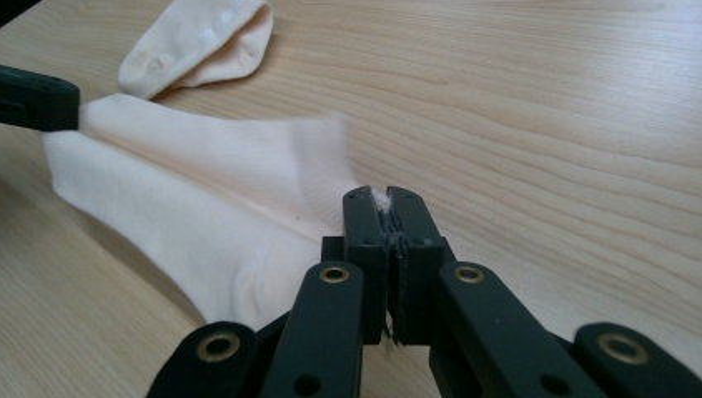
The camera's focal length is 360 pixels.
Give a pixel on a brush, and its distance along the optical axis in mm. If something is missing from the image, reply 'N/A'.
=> N/A
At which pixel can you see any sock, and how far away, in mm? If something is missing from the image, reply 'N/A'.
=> (205, 199), 151mm
